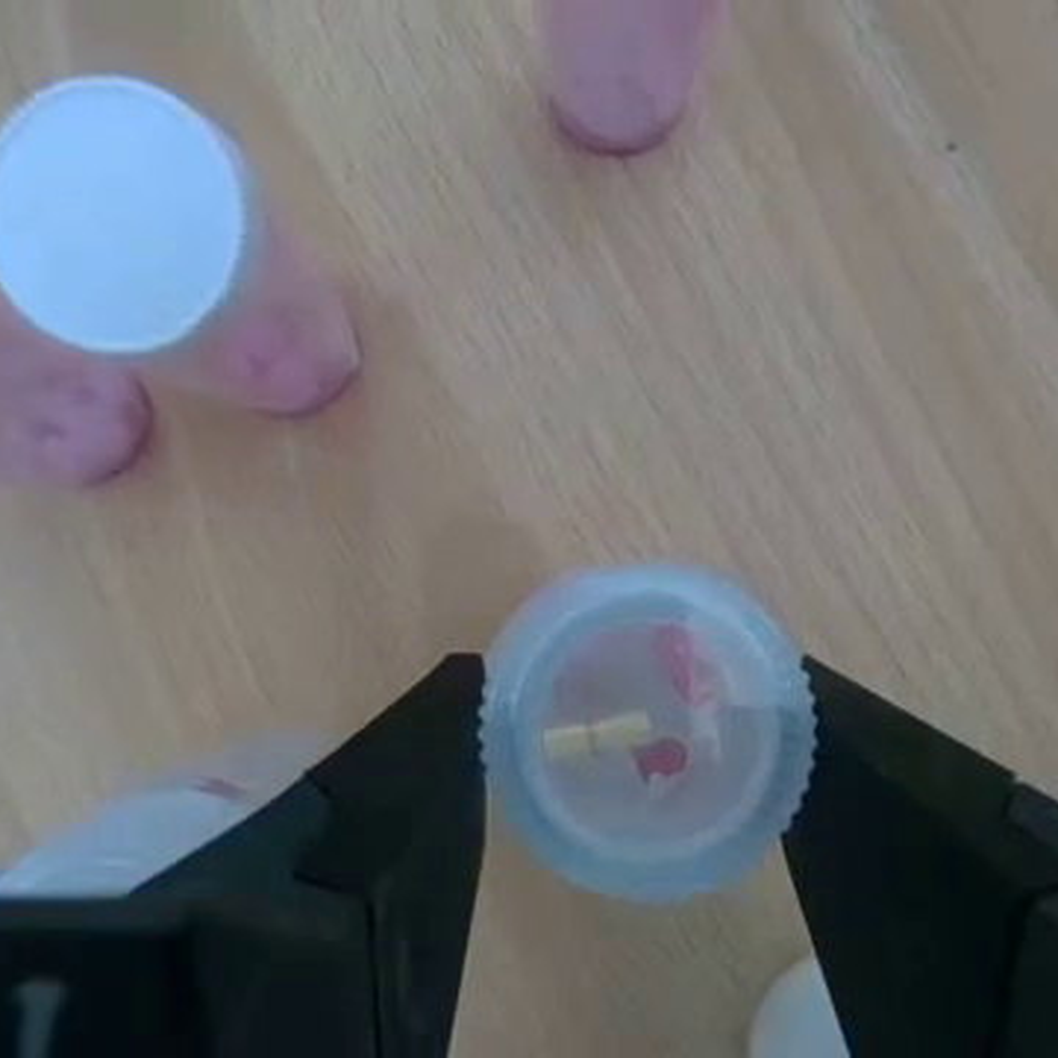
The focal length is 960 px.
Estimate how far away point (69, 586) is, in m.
0.156
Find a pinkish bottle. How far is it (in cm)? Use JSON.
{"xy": [145, 260], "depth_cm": 9.1}
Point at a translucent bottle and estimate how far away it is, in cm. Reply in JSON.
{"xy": [627, 45], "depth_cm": 12.5}
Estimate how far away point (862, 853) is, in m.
0.082
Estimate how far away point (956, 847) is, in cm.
6.7
